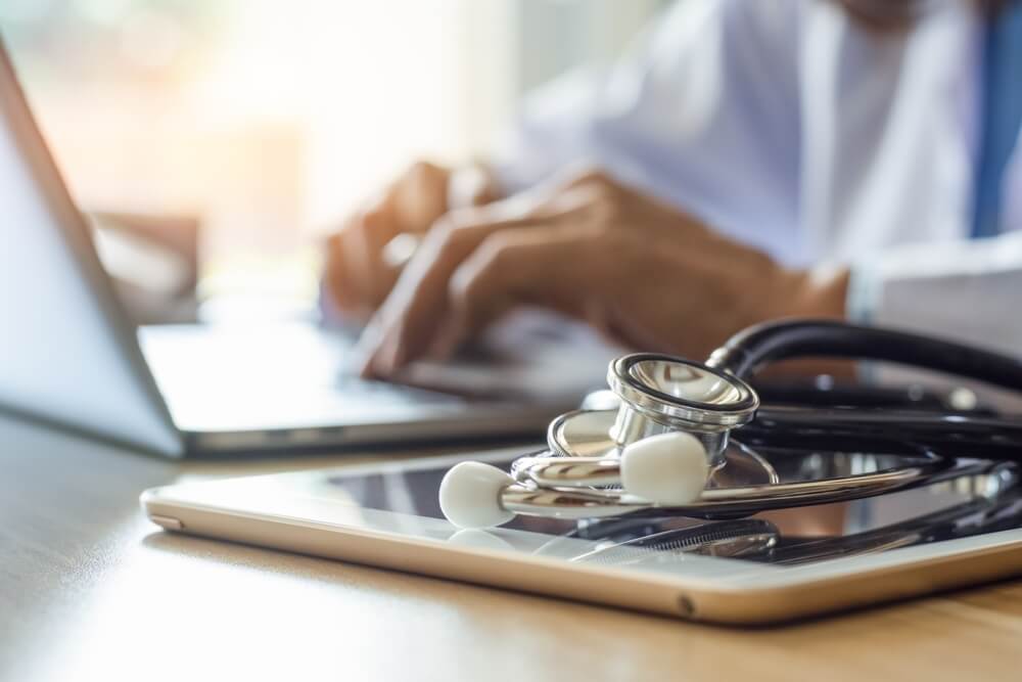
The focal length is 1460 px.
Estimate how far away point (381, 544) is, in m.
0.31
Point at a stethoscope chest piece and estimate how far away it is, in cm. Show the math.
Pixel: (657, 408)
Edge pixels: (549, 428), (753, 392)
Size in pixels = √((753 − 549)² + (428 − 392)²) = 207 px
Real size ≈ 4.6 cm
Distance = focal length × real size ÷ size in pixels = 1460 × 4.6 ÷ 207 = 32.4 cm
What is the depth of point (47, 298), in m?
0.41
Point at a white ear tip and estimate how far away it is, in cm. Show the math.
Pixel: (665, 468)
Edge pixels: (621, 469), (708, 466)
Size in pixels = √((708 − 621)² + (469 − 466)²) = 87 px
Real size ≈ 1.8 cm
Distance = focal length × real size ÷ size in pixels = 1460 × 1.8 ÷ 87 = 30.2 cm
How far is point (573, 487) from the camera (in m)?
0.30
